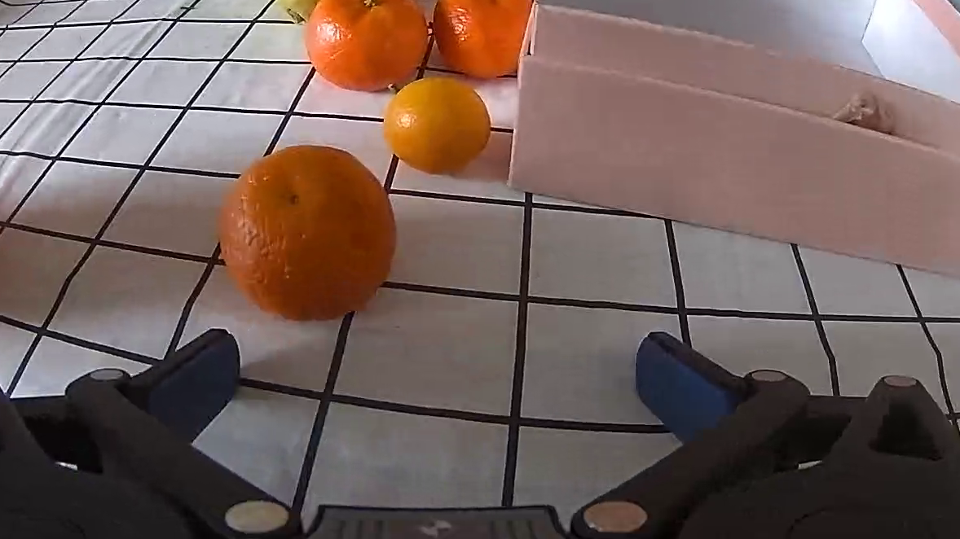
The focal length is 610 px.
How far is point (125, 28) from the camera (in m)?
0.303
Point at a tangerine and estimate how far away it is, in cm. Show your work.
Pixel: (368, 34)
Endpoints: (305, 36), (428, 36)
Size in pixels = 428 − 305 = 123 px
True size ≈ 4.9 cm
Depth = focal length × true size / size in pixels = 610 × 4.9 / 123 = 24.3 cm
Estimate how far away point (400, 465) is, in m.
0.134
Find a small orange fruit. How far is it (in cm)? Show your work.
Pixel: (436, 122)
Endpoints: (401, 160), (472, 89)
Size in pixels = √((472 − 401)² + (160 − 89)²) = 100 px
True size ≈ 3.3 cm
Depth = focal length × true size / size in pixels = 610 × 3.3 / 100 = 20.1 cm
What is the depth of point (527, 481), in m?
0.131
